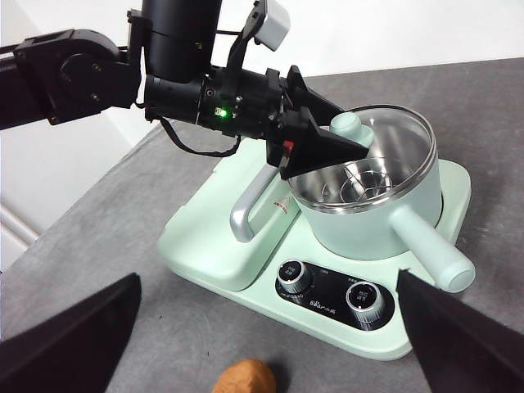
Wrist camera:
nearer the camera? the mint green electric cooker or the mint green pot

The mint green pot.

